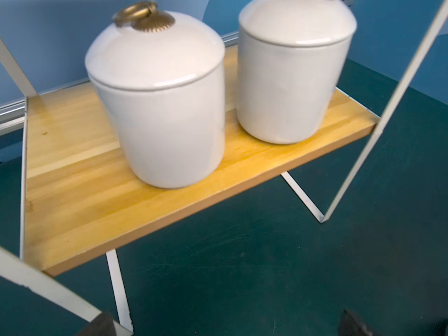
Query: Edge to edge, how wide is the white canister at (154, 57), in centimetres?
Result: 6.5 centimetres.
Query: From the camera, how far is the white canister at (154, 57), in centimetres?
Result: 10.8 centimetres.
